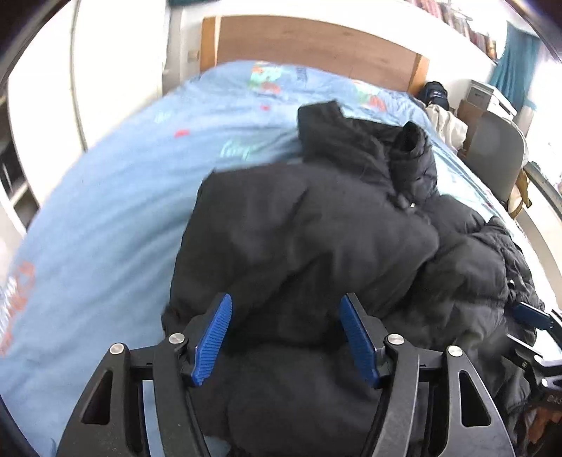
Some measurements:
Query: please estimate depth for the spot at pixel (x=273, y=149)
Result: 40.4 centimetres
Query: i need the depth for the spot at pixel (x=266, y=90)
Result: 81.3 centimetres
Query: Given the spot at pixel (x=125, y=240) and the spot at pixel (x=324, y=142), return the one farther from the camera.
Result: The spot at pixel (x=324, y=142)
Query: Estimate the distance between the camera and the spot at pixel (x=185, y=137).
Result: 42.7 centimetres
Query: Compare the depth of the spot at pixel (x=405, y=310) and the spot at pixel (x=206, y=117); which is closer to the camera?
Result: The spot at pixel (x=405, y=310)
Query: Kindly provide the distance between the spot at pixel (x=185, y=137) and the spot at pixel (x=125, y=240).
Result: 31.5 centimetres
